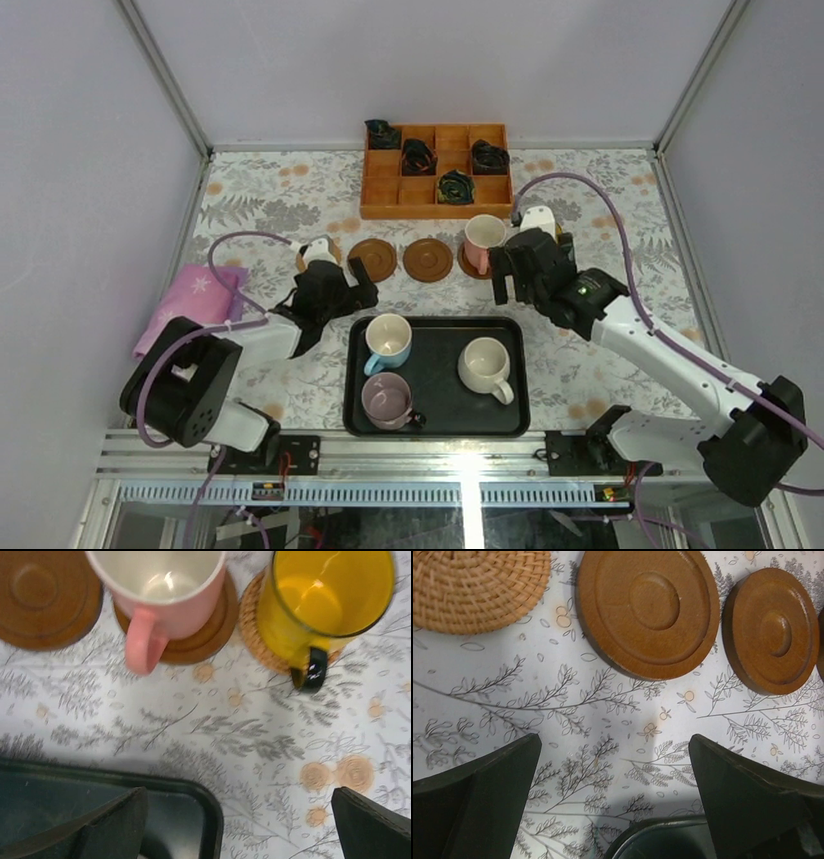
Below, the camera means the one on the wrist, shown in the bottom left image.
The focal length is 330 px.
Is the pink cup at x=160, y=582 beyond where the jaws end up after a 90 mm advance along their pointing direction? Return JSON.
Answer:
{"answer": true}
Tell me whether the jaws would still fall short of the yellow cup at x=330, y=589 once pushed 100 mm along their axis. Return JSON.
Answer:
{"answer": true}
Is the gripper to the left of the yellow cup at x=330, y=589 in the image? Return JSON.
Answer:
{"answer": true}
what sideways move puts the gripper in line with the pink cup at x=160, y=582? I need it in millimetres. A rough figure will do. Return JSON. Use signs: + is right.
Answer:
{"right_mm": -70}
Along the approach direction, how far must the gripper still advance to reach the dark brown coaster at x=216, y=622? I need it in millimetres. A rough figure will do. Return JSON.
Answer:
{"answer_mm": 192}
